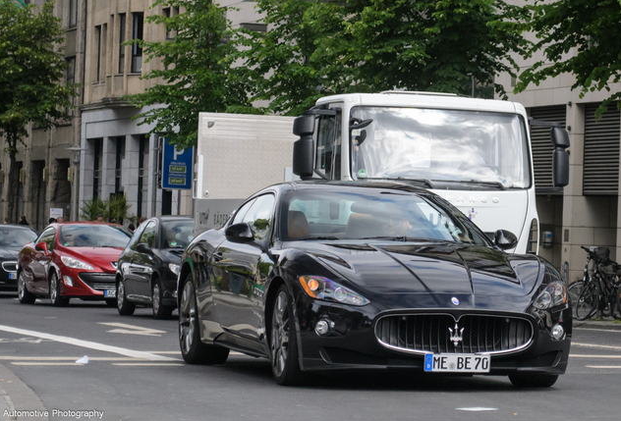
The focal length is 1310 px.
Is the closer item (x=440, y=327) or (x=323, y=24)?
(x=440, y=327)

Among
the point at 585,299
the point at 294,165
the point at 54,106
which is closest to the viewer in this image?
the point at 294,165

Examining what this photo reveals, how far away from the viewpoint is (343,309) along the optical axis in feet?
28.7

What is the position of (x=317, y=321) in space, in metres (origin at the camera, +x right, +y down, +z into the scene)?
(0.05, 0.74, 8.79)

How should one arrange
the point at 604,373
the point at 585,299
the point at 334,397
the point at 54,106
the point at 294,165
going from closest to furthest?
1. the point at 334,397
2. the point at 604,373
3. the point at 294,165
4. the point at 585,299
5. the point at 54,106

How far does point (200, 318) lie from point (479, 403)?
3.42 m

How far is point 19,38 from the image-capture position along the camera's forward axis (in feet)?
156

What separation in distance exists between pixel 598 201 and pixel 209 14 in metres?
10.4

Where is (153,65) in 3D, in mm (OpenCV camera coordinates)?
(-5979, -5548, 50029)

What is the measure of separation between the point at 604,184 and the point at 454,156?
13545mm

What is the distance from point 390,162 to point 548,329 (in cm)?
703

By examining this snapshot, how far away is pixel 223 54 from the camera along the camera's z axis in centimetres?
3247

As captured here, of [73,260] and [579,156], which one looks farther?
[579,156]

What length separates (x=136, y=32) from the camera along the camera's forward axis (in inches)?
2039

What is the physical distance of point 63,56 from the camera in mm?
49714

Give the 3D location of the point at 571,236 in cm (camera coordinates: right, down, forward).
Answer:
(582, 59, 2927)

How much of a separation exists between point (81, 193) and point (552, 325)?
158 ft

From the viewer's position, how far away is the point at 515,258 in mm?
9610

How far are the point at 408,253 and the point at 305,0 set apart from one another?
2004cm

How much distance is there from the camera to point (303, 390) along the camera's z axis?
29.6 ft

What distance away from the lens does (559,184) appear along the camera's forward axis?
53.3ft

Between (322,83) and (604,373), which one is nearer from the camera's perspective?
(604,373)

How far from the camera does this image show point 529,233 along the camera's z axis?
1617 centimetres
